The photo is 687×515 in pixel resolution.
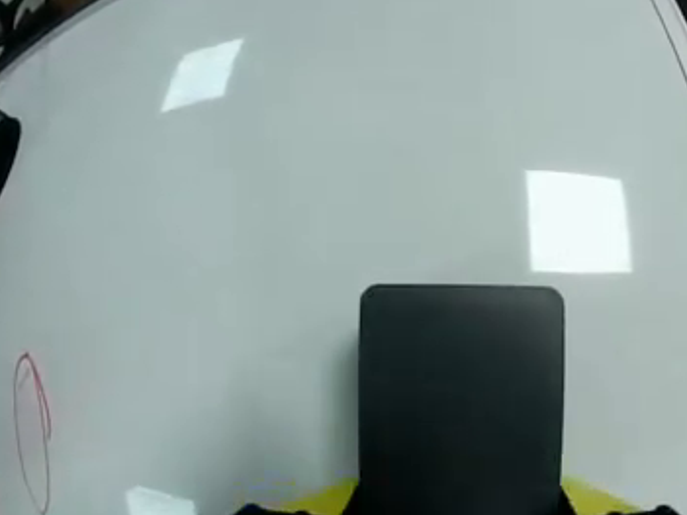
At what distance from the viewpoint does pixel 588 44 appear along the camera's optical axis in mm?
141

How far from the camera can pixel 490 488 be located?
76mm

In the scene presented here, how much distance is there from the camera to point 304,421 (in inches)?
4.98

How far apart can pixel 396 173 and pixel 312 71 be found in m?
0.063

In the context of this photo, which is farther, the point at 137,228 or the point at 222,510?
the point at 137,228

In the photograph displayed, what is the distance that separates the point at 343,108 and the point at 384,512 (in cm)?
13.6

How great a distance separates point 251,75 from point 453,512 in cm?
17.9

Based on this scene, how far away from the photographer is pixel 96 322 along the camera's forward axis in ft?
0.515

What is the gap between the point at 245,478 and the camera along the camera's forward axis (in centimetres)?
12.6

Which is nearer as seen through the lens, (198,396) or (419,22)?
(198,396)

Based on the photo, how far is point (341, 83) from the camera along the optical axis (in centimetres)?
15.7

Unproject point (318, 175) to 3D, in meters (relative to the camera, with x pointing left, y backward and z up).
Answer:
(0.010, -0.147, 0.030)

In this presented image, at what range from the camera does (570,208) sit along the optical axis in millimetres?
125

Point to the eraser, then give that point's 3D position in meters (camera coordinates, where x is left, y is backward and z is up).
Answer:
[460, 449], at (-0.025, -0.080, -0.042)

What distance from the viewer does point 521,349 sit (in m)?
0.082

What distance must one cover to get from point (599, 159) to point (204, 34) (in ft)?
0.645

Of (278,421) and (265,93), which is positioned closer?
(278,421)

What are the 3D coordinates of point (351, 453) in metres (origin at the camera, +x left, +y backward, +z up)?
(0.000, -0.121, -0.061)
